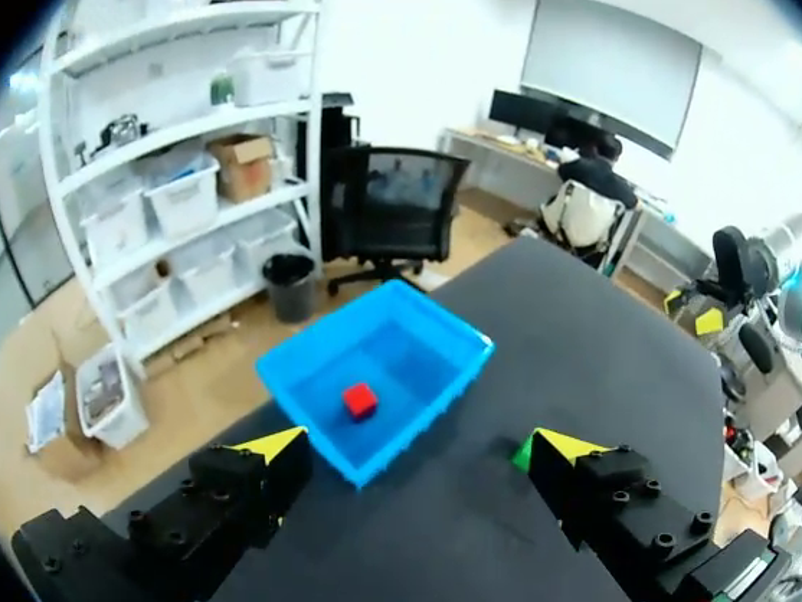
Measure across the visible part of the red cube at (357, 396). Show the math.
True span ≈ 3.9 cm
Endpoints: (351, 386), (369, 416)
Span in the image = √((369 - 351)² + (416 - 386)²) = 35 px
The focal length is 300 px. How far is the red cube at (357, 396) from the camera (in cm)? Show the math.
Distance from the camera = focal length · true span / span in the image = 300 · 3.9 / 35 = 33.4 cm
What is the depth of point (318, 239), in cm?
146.0
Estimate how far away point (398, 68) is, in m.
1.55
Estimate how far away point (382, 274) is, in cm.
154.6
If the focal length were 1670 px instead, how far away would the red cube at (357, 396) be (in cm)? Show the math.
Distance from the camera = focal length · true span / span in the image = 1670 · 3.9 / 35 = 186.1 cm
